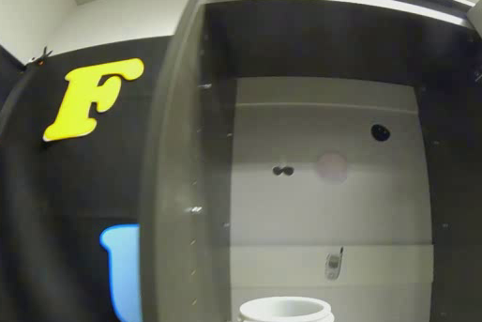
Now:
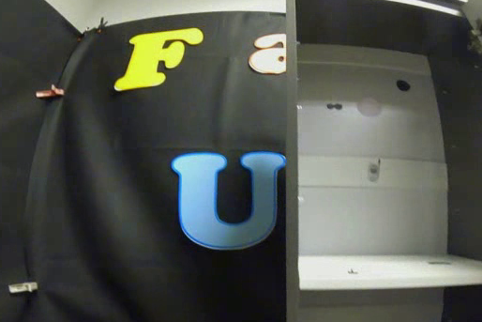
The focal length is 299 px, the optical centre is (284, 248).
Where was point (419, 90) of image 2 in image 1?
[402, 139]
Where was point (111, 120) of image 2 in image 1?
[40, 179]
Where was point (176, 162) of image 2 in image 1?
[105, 235]
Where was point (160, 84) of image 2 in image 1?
[90, 133]
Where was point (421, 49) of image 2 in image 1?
[408, 77]
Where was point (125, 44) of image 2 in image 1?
[61, 81]
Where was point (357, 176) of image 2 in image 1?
[311, 272]
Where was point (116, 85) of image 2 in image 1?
[45, 135]
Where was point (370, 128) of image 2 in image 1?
[332, 199]
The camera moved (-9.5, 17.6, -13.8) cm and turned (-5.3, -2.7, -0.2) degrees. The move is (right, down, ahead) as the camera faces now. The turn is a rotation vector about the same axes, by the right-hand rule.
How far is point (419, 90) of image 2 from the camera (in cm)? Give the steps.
In image 1: (402, 139)
Lens distortion: too large to triangulate
Depth ≈ 61.5 cm
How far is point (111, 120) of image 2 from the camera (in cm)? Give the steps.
In image 1: (40, 179)
Lens distortion: too large to triangulate
Depth ≈ 74.8 cm
